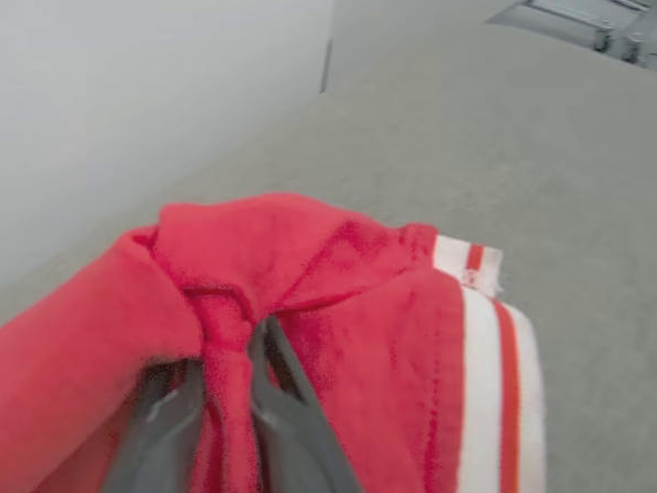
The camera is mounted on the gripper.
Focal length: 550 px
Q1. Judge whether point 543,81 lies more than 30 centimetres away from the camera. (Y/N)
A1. Y

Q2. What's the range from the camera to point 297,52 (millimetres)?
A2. It's about 540 millimetres away.

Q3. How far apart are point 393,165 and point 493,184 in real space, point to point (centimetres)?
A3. Best guess: 6.6 centimetres.

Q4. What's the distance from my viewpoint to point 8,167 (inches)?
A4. Roughly 13.2 inches.

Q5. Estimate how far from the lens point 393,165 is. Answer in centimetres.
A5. Its depth is about 39.3 centimetres.

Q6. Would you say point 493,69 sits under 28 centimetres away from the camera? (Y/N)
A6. N

